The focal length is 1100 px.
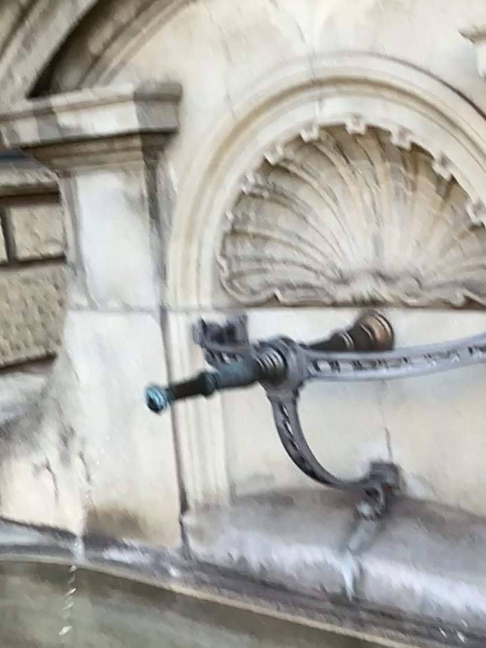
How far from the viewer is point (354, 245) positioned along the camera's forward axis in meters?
2.11

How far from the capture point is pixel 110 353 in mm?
2433

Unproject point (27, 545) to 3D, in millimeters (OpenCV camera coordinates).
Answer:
(-531, 547, 2710)

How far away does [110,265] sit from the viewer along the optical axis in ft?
7.80

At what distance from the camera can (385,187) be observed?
6.63 feet

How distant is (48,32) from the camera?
2.25m

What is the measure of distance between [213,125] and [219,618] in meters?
1.05

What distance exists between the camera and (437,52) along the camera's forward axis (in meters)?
1.80

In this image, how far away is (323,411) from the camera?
7.29 feet

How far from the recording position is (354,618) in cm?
207

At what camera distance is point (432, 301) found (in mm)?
2002

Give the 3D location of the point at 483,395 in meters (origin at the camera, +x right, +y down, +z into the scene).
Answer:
(0.43, 0.13, 1.93)

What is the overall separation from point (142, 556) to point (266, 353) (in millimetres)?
781

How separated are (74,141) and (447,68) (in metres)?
0.87

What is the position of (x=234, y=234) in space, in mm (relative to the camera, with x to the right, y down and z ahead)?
(-16, -179, 2232)

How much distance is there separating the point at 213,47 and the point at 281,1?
186 mm
